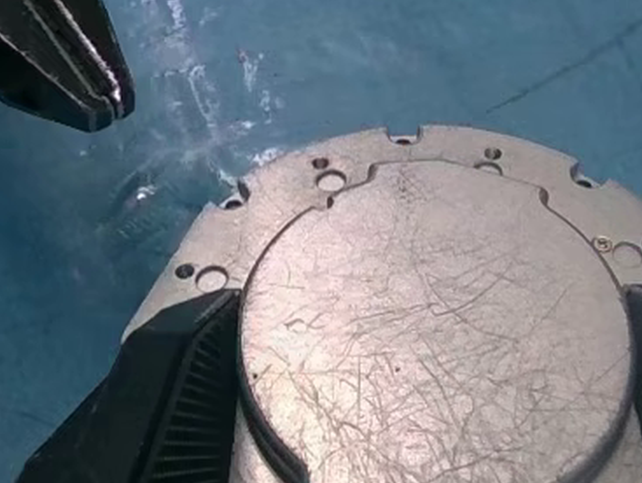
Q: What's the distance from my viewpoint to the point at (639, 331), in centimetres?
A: I'd estimate 9.4 centimetres.
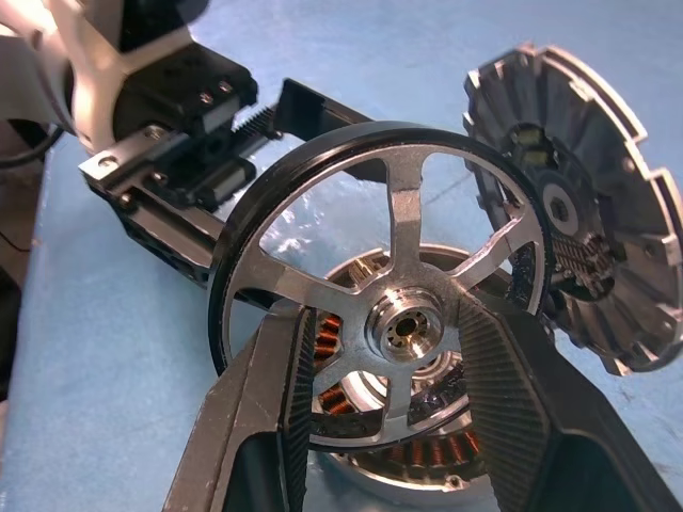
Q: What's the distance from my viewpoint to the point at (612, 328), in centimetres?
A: I'd estimate 10.3 centimetres.
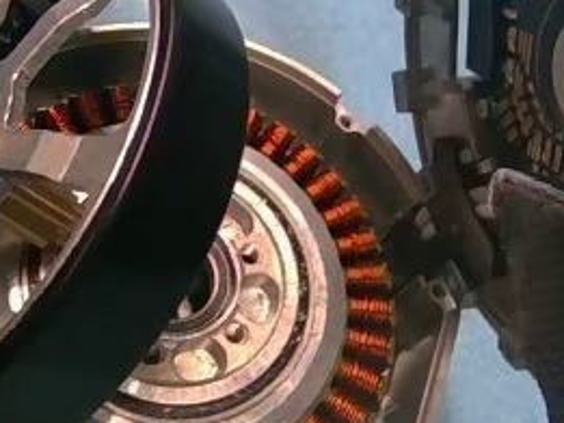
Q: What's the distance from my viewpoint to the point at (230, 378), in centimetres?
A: I'd estimate 14.1 centimetres.
